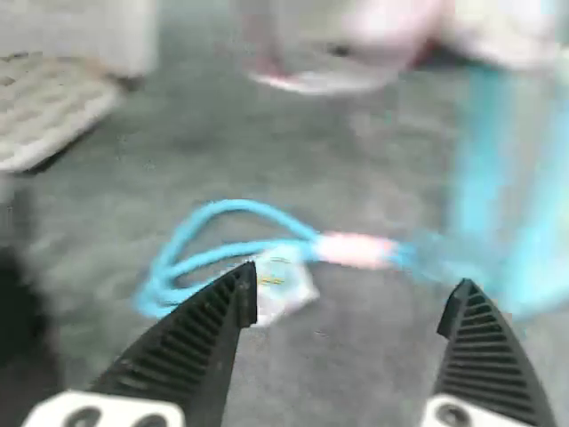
How far is the pink bead near <356, 249> located from the small pale tag near <280, 285> (centimetres)? Digits only.
=> 4.3
I'd like the distance from the camera to the pink bead near <356, 249>. Use centimetres. Digits only.
=> 20.5
depth from camera for the surface at <97, 114>
Use centimetres. Digits only.
=> 18.0
Is the small pale tag near <280, 285> nearer the camera than the surface at <486, 360>, or is it the reverse?
=> surface at <486, 360>
What's the depth of the surface at <338, 131> in this frame (centimetres)? Digits only.
=> 20.3
At what distance from the camera does the surface at <112, 292> appear (centimetres)? Digits only.
=> 19.2
